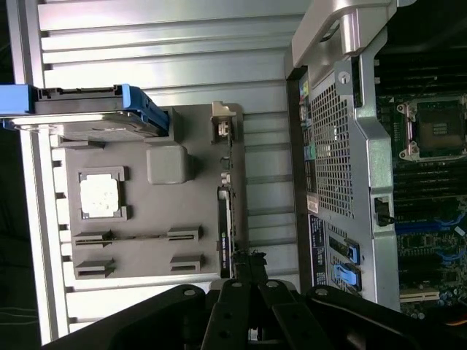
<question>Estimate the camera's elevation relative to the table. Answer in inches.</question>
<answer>~14.0in</answer>
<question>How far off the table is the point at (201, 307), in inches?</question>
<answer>~10.1in</answer>
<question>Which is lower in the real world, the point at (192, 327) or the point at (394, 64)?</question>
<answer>the point at (394, 64)</answer>
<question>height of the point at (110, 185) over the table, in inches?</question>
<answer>~0.9in</answer>
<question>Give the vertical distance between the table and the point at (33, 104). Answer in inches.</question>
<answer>~6.1in</answer>
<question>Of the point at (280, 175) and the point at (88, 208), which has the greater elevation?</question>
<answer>the point at (88, 208)</answer>
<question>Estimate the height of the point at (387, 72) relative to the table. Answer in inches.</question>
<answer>~0.6in</answer>
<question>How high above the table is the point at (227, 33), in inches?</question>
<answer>~0.0in</answer>
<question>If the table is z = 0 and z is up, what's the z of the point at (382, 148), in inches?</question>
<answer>~6.5in</answer>
